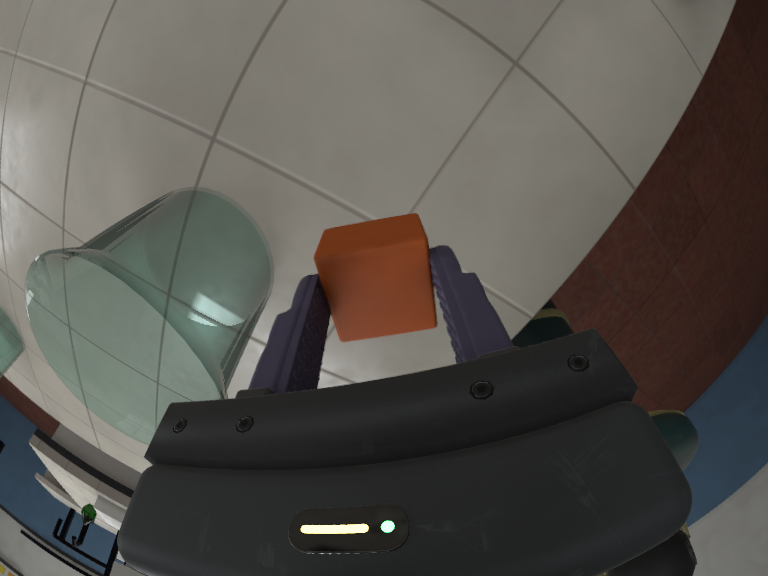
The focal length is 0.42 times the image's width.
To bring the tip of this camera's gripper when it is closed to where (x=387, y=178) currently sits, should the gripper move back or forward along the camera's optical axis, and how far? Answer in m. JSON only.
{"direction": "forward", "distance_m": 0.154}

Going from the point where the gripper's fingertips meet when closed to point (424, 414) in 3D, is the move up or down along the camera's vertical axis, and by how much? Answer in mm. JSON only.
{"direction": "down", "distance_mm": 28}

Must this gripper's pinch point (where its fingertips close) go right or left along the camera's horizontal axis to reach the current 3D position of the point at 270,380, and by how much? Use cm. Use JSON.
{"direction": "left", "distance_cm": 3.1}

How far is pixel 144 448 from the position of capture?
609mm

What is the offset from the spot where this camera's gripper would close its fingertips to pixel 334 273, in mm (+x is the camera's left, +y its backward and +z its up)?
(19, 12, 2)

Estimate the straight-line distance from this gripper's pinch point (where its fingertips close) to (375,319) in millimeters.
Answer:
20

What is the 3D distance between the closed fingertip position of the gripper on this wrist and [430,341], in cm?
28.0

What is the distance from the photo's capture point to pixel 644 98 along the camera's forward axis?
24.6cm

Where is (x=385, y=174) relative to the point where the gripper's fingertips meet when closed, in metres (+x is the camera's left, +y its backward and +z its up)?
(-0.004, -0.152, 0.107)

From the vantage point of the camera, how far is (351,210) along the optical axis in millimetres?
323

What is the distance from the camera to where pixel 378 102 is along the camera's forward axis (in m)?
0.268

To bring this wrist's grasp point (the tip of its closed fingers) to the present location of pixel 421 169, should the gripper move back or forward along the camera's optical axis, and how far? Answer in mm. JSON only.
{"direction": "forward", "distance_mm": 150}

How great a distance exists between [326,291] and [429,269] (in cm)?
4.7

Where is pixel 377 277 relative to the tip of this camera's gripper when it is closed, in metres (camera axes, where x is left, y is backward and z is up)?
(0.000, 0.010, 0.000)

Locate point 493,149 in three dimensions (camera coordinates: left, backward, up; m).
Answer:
(-0.110, -0.291, 0.139)

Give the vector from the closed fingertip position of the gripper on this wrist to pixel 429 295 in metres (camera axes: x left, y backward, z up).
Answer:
(-0.024, 0.005, -0.008)

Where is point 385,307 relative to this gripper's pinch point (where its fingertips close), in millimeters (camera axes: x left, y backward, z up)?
(-4, 2, -14)

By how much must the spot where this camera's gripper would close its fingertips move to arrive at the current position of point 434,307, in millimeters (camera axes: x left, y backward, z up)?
(-27, 1, -14)

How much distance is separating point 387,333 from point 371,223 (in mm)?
55

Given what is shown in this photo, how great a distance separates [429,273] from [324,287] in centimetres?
4.7
